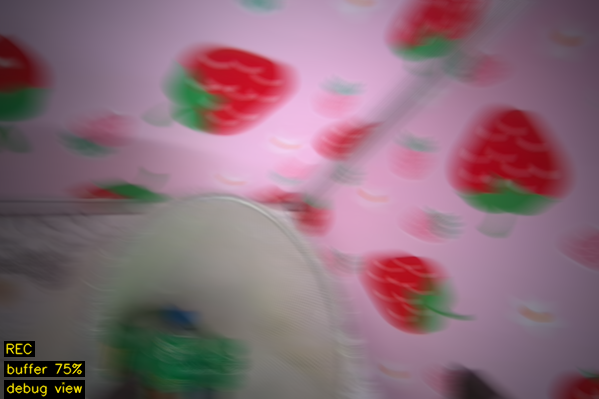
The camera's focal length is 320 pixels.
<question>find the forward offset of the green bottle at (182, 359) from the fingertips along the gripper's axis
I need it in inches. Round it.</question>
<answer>about 7 inches</answer>
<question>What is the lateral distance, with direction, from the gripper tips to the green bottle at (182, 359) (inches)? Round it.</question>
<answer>6 inches left</answer>
